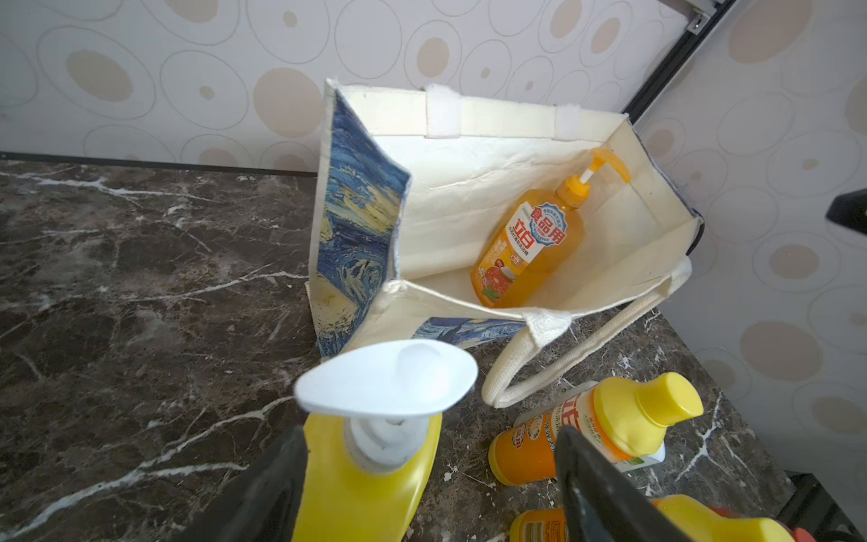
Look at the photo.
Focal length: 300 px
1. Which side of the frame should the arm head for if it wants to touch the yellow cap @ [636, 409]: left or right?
Right
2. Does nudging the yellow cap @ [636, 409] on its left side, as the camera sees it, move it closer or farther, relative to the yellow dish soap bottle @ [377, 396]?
Farther
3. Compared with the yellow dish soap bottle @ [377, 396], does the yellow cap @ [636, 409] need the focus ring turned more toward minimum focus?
No
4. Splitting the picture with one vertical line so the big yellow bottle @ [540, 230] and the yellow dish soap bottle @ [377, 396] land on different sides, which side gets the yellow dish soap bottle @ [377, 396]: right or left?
Left
